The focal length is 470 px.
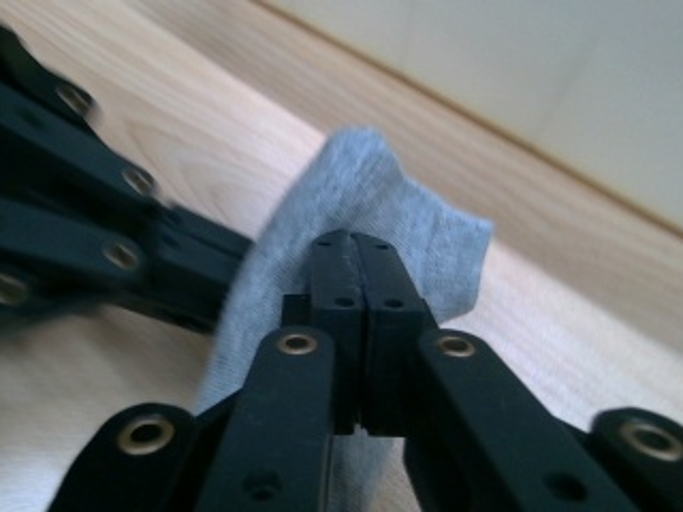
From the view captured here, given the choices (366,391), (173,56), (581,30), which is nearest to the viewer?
(366,391)

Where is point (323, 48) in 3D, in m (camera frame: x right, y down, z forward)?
(-0.008, -0.089, 0.198)

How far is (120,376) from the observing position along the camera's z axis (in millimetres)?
121

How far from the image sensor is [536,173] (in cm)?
17.1

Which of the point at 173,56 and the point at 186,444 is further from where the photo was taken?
the point at 173,56

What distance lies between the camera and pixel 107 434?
0.053m

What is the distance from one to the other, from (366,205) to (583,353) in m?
0.087

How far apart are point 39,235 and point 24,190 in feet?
0.069

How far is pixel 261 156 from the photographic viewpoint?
0.540 ft

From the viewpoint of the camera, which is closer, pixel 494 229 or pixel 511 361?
pixel 511 361

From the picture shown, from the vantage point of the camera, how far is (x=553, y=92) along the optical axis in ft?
0.494

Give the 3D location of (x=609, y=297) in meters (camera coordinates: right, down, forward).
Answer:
(0.082, 0.013, 0.147)

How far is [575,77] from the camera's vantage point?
5.61 inches

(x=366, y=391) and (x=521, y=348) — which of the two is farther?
(x=521, y=348)

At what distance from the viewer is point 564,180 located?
0.170 meters

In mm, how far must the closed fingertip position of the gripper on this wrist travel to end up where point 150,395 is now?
60

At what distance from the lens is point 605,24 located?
0.128 m

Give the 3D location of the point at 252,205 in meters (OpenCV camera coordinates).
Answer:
(-0.030, -0.017, 0.154)

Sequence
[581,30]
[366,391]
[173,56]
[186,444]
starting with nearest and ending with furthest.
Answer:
[186,444] → [366,391] → [581,30] → [173,56]

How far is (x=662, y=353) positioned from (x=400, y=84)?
0.424 feet

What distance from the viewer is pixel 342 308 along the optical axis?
7.1 cm

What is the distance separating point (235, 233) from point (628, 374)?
0.115 meters

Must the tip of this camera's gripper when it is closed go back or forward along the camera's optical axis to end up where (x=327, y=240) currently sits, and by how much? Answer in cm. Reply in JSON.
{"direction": "back", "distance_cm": 2.5}

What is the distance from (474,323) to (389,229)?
0.056 meters

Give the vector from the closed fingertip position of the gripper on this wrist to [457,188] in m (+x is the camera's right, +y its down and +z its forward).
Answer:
(0.039, -0.030, 0.052)

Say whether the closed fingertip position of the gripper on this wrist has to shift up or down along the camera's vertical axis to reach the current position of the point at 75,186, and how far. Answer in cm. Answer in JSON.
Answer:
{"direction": "up", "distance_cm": 2.1}

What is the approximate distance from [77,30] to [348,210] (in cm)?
17.9
